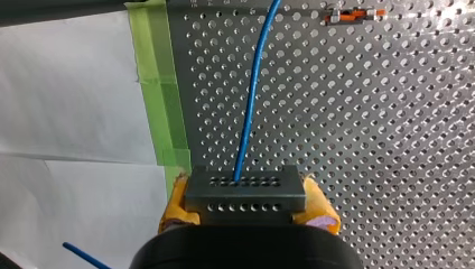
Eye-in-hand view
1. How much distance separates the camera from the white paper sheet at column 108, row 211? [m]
0.540m
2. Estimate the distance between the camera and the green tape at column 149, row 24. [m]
0.416m
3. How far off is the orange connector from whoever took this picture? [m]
0.377m
